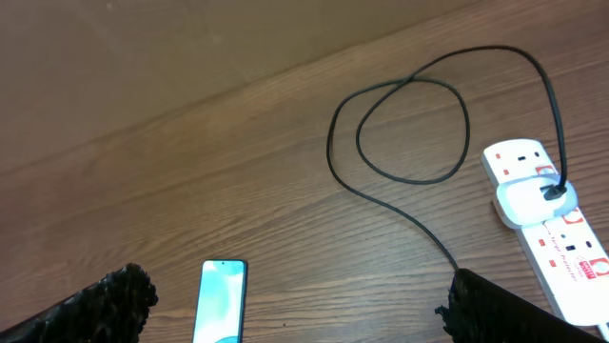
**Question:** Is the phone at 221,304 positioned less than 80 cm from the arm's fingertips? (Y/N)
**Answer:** Y

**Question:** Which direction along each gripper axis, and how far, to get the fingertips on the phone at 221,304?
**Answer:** 11.8 cm to the left, 28.7 cm down and 24.9 cm forward

